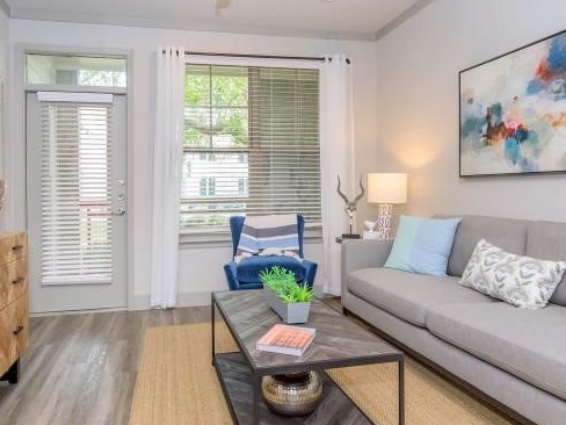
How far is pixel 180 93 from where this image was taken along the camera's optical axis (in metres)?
4.27

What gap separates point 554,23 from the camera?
281cm

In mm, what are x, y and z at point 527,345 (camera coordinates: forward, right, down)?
(1825, 969, 529)

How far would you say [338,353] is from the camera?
1728mm

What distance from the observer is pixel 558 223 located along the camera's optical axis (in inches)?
102

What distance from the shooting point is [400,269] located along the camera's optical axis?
3.45 m

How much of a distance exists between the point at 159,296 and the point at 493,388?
10.2ft

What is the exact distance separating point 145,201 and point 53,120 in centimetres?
111

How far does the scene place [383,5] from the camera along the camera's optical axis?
418 cm

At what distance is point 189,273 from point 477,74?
10.1 feet

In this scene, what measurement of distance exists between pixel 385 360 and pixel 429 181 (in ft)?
8.83

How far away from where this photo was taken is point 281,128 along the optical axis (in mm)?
4710

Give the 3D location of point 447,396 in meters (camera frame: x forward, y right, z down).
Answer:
(2.42, 0.87, 0.98)

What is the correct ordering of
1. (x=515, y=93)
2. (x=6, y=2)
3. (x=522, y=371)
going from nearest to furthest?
(x=522, y=371), (x=515, y=93), (x=6, y=2)

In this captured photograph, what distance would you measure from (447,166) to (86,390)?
3152 mm

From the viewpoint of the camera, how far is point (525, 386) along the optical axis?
73.4 inches

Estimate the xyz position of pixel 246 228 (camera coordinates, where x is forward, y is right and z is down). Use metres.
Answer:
(4.16, -0.34, 0.15)

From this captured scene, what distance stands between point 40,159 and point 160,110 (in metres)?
1.19

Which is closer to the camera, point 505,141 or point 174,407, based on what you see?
point 174,407

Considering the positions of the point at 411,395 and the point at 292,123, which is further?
the point at 292,123

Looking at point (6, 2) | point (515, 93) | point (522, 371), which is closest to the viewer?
point (522, 371)

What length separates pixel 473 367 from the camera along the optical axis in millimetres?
2139

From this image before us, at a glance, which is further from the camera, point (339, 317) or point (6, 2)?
point (6, 2)
